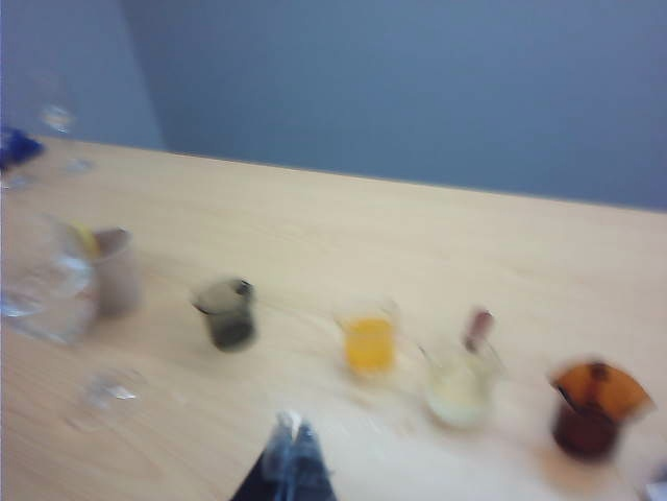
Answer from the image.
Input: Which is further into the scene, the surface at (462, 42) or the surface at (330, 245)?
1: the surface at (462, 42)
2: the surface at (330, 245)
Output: 1
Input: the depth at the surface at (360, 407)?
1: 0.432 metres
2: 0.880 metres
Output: 1
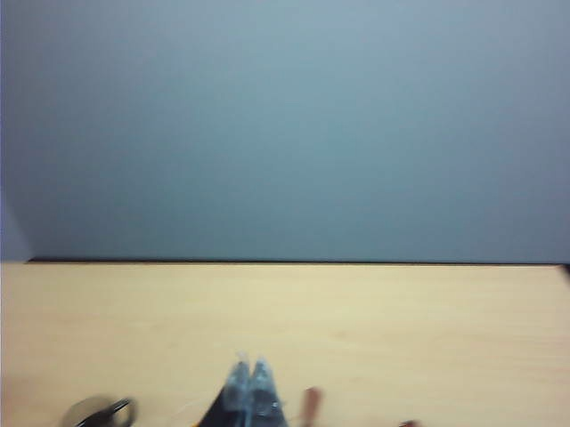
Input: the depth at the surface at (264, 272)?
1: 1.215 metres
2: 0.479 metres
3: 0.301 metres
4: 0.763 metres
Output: 4
